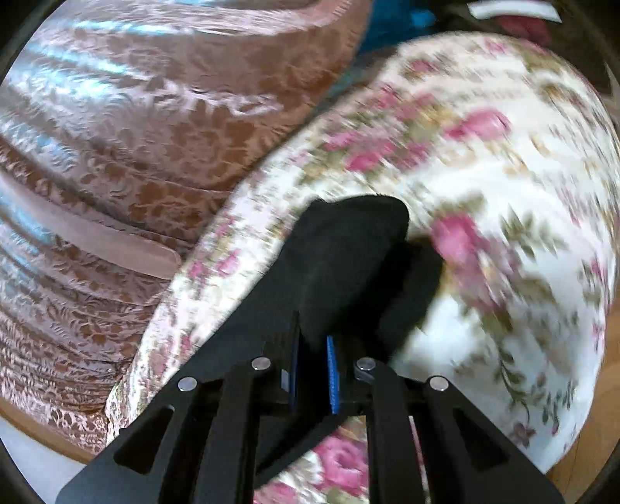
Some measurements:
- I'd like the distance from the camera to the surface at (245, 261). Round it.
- 33 centimeters
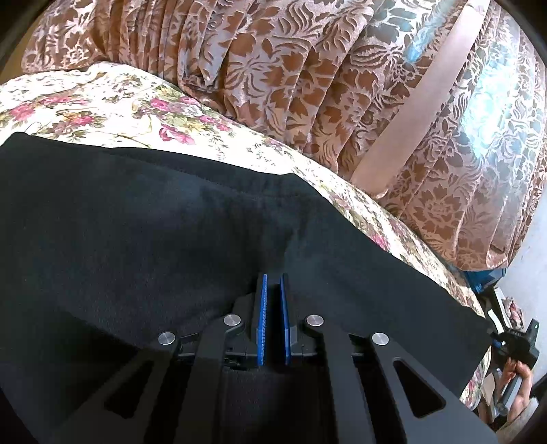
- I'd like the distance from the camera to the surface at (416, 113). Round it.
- 37 centimeters
